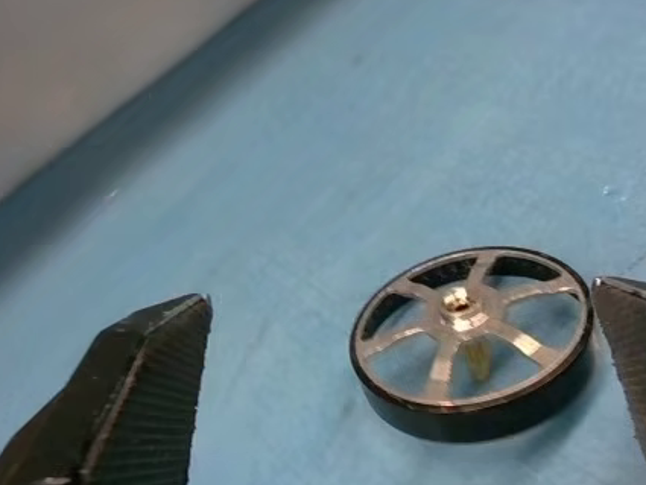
- the rotor seen at (x=475, y=344) distance from lens: 8.4 inches
- spatial distance pixel (x=326, y=370) to the rotor seen at (x=475, y=344): 2.5 inches
- pixel (x=193, y=190) depth beyond pixel (x=280, y=239): 2.8 inches
- Euclidean pixel (x=49, y=467)–pixel (x=193, y=190): 13.4 inches
- depth at pixel (x=326, y=370): 9.7 inches
